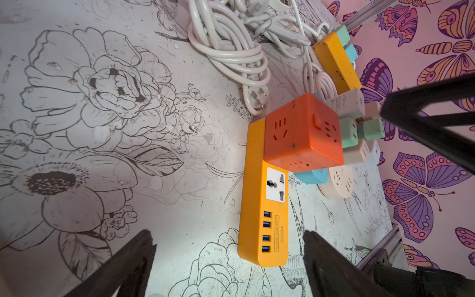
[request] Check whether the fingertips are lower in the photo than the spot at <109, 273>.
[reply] no
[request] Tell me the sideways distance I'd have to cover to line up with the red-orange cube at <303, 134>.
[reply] 0.069 meters right
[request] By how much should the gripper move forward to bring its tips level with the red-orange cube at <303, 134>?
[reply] 0.080 meters
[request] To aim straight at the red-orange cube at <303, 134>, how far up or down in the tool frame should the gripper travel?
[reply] 0.027 meters up
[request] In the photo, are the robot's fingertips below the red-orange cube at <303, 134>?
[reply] yes
